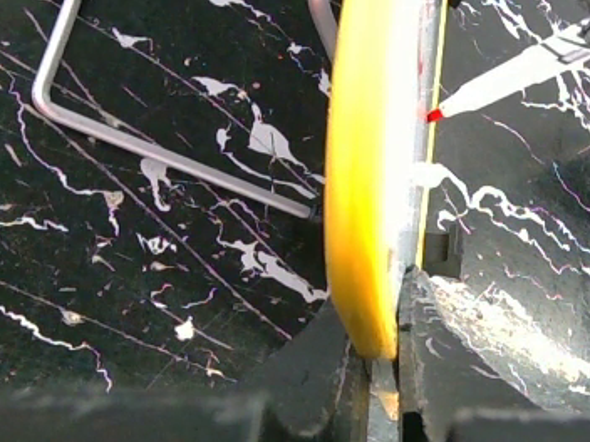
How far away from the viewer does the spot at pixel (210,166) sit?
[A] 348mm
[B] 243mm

[B] 243mm

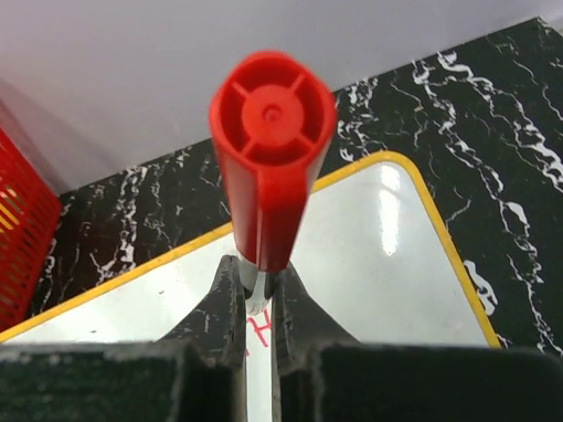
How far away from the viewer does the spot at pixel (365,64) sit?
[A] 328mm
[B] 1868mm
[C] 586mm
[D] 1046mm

[C] 586mm

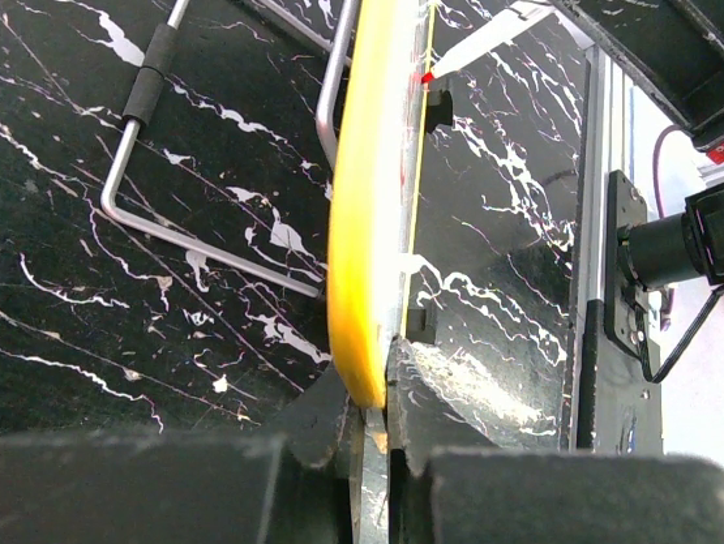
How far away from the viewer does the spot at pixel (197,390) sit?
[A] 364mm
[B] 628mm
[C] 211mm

[C] 211mm

